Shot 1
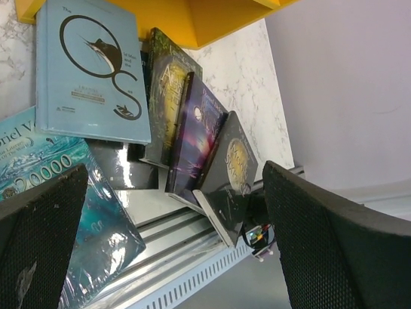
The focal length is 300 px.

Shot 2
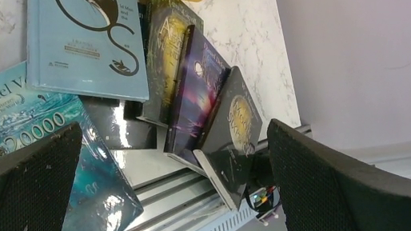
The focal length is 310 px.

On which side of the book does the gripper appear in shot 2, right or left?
right
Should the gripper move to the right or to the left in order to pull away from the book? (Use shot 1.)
right
